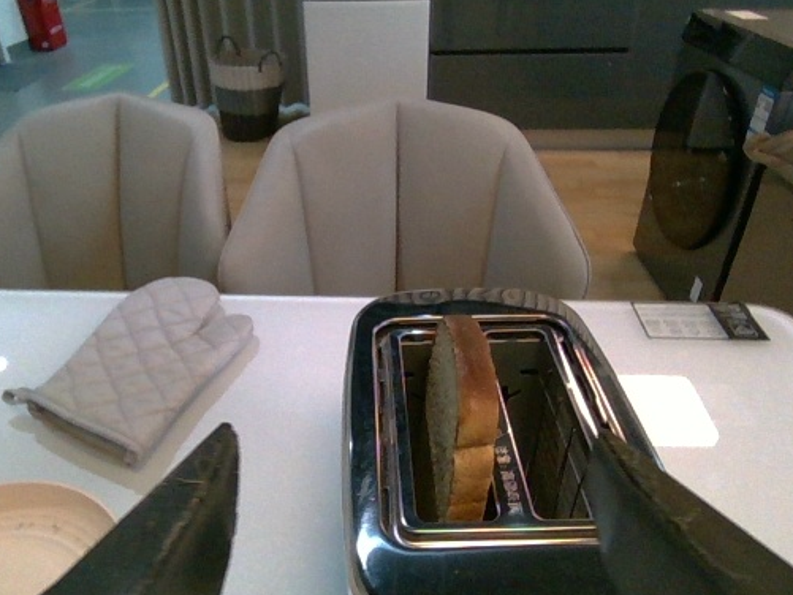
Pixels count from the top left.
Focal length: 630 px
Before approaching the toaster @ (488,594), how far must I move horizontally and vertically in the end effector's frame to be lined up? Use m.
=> 0.042 m to the right, 0.151 m down
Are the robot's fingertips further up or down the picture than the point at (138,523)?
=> Up
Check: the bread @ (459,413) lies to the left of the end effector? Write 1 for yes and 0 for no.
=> 0
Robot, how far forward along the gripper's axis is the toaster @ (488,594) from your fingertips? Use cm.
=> About 8.1 cm
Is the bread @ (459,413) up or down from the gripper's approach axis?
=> Down
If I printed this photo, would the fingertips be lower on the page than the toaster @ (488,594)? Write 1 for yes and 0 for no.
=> 0
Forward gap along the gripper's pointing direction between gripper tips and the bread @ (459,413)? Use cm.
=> About 15.0 cm
